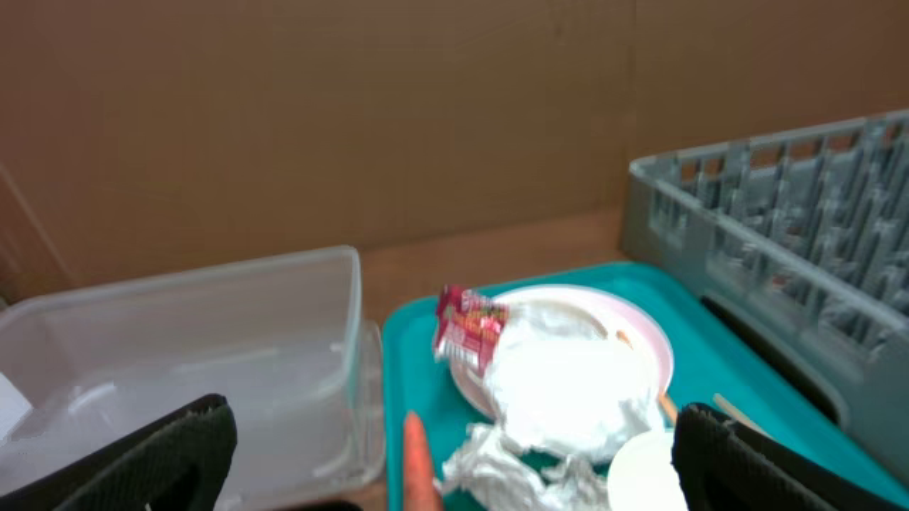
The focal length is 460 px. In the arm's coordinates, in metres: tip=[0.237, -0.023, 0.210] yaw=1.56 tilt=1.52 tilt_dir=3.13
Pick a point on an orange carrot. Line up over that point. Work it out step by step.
Orange carrot: at (421, 462)
Going straight down, the gripper lands: below the image
Gap right in the image ≈ -0.044 m
Gap up in the image ≈ 0.143 m
Image right, in the arm's axes = (cos(yaw), sin(yaw)) = (cos(1.56), sin(1.56)) = (0.011, 1.000)
Image up, in the arm's axes = (-sin(yaw), cos(yaw)) = (-1.000, 0.011)
Move = gap right · image right + gap up · image up = -0.044 · (0.011, 1.000) + 0.143 · (-1.000, 0.011) = (-0.143, -0.042) m
New position = tip + move = (0.237, -0.023) + (-0.143, -0.042) = (0.094, -0.065) m
Length of the move = √((-0.143)² + (-0.042)²) = 0.149 m
Lined up before the move (within 0.02 m)? 0.149 ≥ 0.02, so no
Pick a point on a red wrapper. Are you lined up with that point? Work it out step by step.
Red wrapper: at (472, 317)
Going straight down, the gripper lands: below the image
Gap right in the image ≈ -0.002 m
Gap up in the image ≈ 0.240 m
Image right, in the arm's axes = (cos(yaw), sin(yaw)) = (cos(1.56), sin(1.56)) = (0.011, 1.000)
Image up, in the arm's axes = (-sin(yaw), cos(yaw)) = (-1.000, 0.011)
Move = gap right · image right + gap up · image up = -0.002 · (0.011, 1.000) + 0.240 · (-1.000, 0.011) = (-0.240, 0.001) m
New position = tip + move = (0.237, -0.023) + (-0.240, 0.001) = (-0.003, -0.022) m
Length of the move = √((-0.240)² + 0.001²) = 0.240 m
Lined up (within 0.02 m)? 0.240 ≥ 0.02, so no
